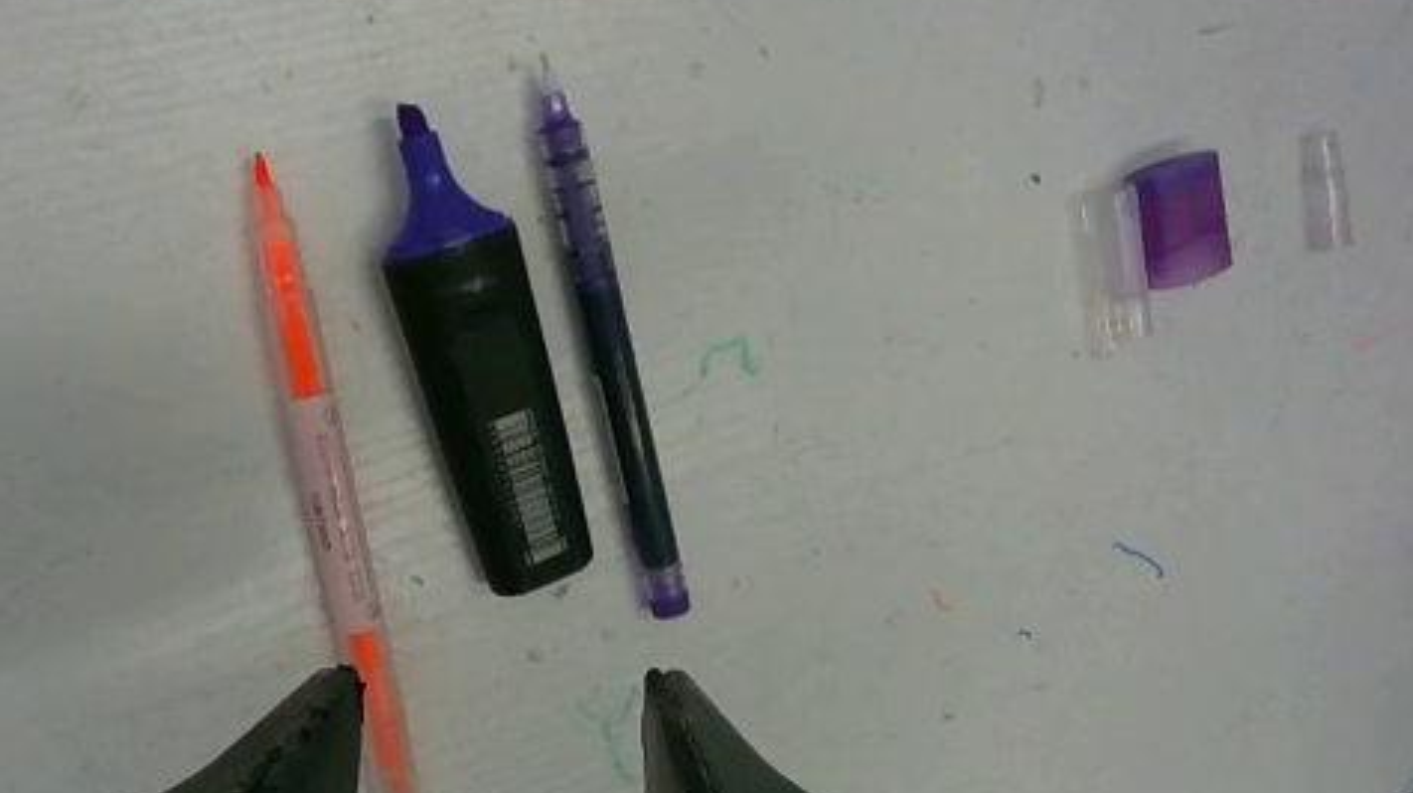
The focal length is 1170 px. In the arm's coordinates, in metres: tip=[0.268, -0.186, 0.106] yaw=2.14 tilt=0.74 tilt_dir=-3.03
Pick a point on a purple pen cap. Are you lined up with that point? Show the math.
Purple pen cap: at (1181, 195)
Where the gripper would land if it went straight down: (360, 530)
Error right in the image ≈ 0.214 m
Error up in the image ≈ 0.072 m
Image right, in the arm's axes = (cos(yaw), sin(yaw)) = (cos(2.14), sin(2.14)) = (-0.539, 0.842)
Image up, in the arm's axes = (-sin(yaw), cos(yaw)) = (-0.842, -0.539)
Move = error right × image right + error up × image up = 0.214 × (-0.539, 0.842) + 0.072 × (-0.842, -0.539) = (-0.176, 0.141) m
Target = tip + move = (0.268, -0.186) + (-0.176, 0.141) = (0.092, -0.045) m
Length of the move = √((-0.176)² + 0.141²) = 0.226 m
Lined up (within 0.02 m)? 0.226 ≥ 0.02, so no
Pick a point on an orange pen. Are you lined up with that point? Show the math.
Orange pen: at (320, 457)
Where the gripper would land if it went straight down: (360, 530)
Error right in the image ≈ -0.008 m
Error up in the image ≈ 0.016 m
Image right, in the arm's axes = (cos(yaw), sin(yaw)) = (cos(2.14), sin(2.14)) = (-0.539, 0.842)
Image up, in the arm's axes = (-sin(yaw), cos(yaw)) = (-0.842, -0.539)
Move = error right × image right + error up × image up = -0.008 × (-0.539, 0.842) + 0.016 × (-0.842, -0.539) = (-0.009, -0.015) m
Target = tip + move = (0.268, -0.186) + (-0.009, -0.015) = (0.259, -0.201) m
Length of the move = √((-0.009)² + (-0.015)²) = 0.017 m
Lined up (within 0.02 m)? 0.017 < 0.02, so yes
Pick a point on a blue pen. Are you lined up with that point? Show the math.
Blue pen: at (558, 135)
Where the gripper would land if it went straight down: (360, 530)
Error right in the image ≈ 0.042 m
Error up in the image ≈ 0.078 m
Image right, in the arm's axes = (cos(yaw), sin(yaw)) = (cos(2.14), sin(2.14)) = (-0.539, 0.842)
Image up, in the arm's axes = (-sin(yaw), cos(yaw)) = (-0.842, -0.539)
Move = error right × image right + error up × image up = 0.042 × (-0.539, 0.842) + 0.078 × (-0.842, -0.539) = (-0.088, -0.007) m
Target = tip + move = (0.268, -0.186) + (-0.088, -0.007) = (0.180, -0.193) m
Length of the move = √((-0.088)² + (-0.007)²) = 0.088 m
Lined up (within 0.02 m)? 0.088 ≥ 0.02, so no
